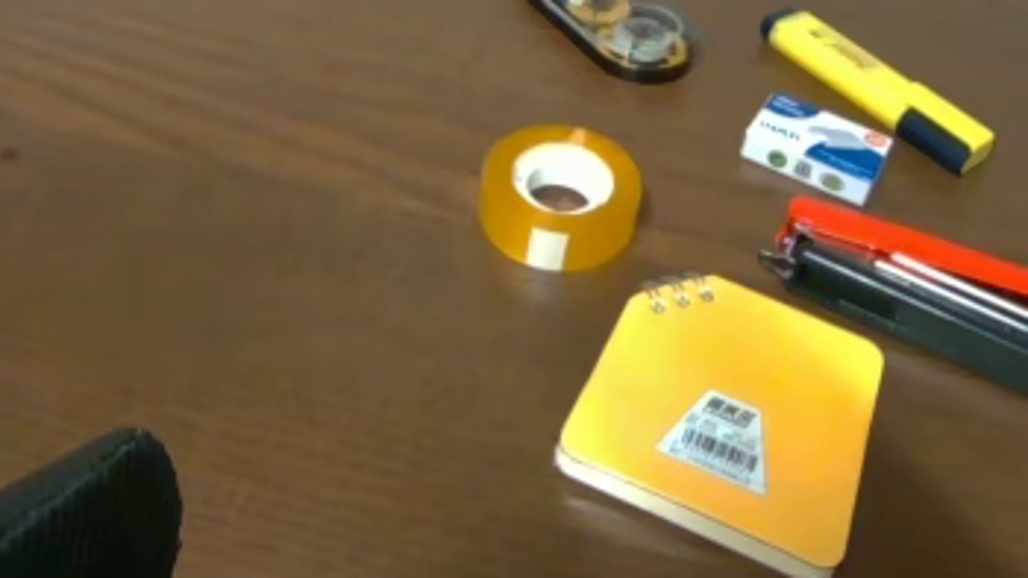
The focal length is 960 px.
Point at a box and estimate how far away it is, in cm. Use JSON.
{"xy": [815, 145], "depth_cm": 36.7}
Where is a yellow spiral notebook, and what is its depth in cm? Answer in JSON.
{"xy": [718, 432], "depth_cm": 26.5}
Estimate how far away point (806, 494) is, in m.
0.255
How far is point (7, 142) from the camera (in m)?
0.331
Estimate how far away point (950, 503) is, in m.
0.273
